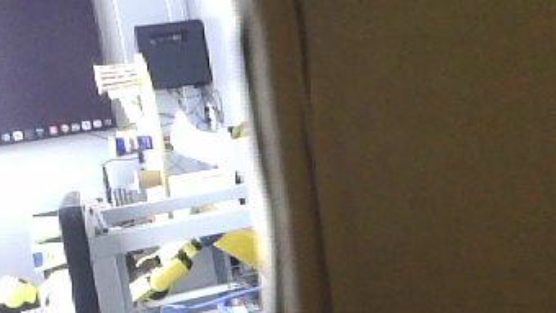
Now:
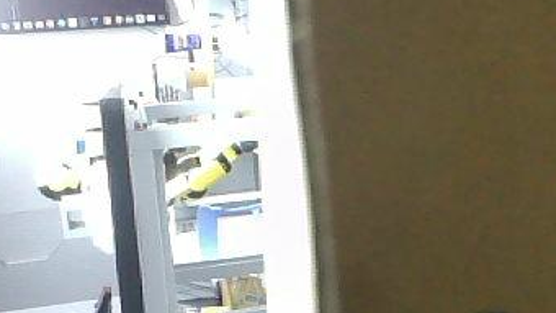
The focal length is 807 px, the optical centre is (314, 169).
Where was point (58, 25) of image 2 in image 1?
[3, 140]
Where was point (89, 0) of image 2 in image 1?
[34, 113]
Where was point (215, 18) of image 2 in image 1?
[164, 118]
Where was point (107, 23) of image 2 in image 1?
[53, 133]
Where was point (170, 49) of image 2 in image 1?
[122, 153]
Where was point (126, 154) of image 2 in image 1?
[88, 261]
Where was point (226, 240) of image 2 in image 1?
out of view
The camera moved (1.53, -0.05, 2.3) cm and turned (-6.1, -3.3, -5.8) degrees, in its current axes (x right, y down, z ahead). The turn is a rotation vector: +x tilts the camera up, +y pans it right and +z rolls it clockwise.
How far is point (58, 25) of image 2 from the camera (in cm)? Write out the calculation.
Same point in image 1: (3, 140)
Lens distortion: small
With the camera's turn undone = (3, 140) rotated by (6.1, 3.3, 5.8) degrees = (61, 26)
Shift in x = 61 - 58 = 3 px, too small to triangulate
Depth by eye ≈ 446.9 cm
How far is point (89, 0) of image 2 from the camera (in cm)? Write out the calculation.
Same point in image 1: (34, 113)
Lens distortion: small
With the camera's turn undone = (34, 113) rotated by (6.1, 3.3, 5.8) degrees = (93, 2)
Shift in x = 93 - 89 = 4 px, too small to triangulate
Depth by eye ≈ 445.1 cm
